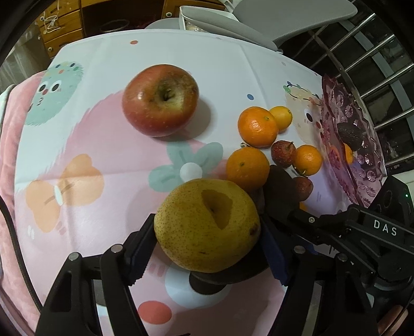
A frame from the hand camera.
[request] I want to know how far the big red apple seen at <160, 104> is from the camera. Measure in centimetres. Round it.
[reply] Roughly 11 centimeters from the viewpoint.
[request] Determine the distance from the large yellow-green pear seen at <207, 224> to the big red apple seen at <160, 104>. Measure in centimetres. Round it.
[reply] My estimate is 9 centimeters.
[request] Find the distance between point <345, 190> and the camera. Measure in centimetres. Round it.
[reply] The depth is 17 centimeters.
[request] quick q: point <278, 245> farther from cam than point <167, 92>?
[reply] Nope
